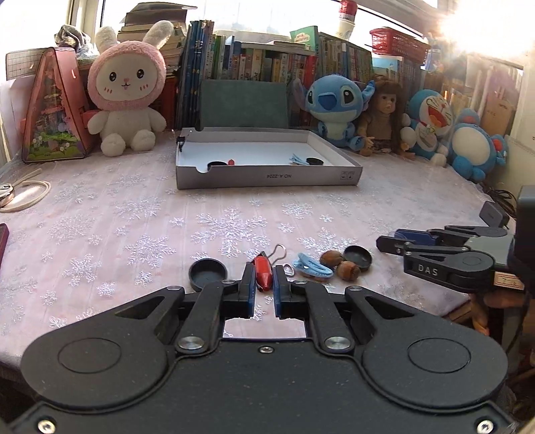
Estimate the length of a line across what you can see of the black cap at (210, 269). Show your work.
Real size ≈ 3.3 cm
Opposite edges: (189, 280), (223, 264)
Size in the image = √((223 − 189)² + (280 − 264)²) = 38 px
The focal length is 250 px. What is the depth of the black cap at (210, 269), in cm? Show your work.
Distance = focal length × real size ÷ size in the image = 250 × 3.3 ÷ 38 = 21.7 cm
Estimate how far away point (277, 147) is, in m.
0.536
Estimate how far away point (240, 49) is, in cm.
54.2
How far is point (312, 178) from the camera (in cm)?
38.2
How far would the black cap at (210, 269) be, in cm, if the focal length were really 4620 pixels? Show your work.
Distance = focal length × real size ÷ size in the image = 4620 × 3.3 ÷ 38 = 401.2 cm
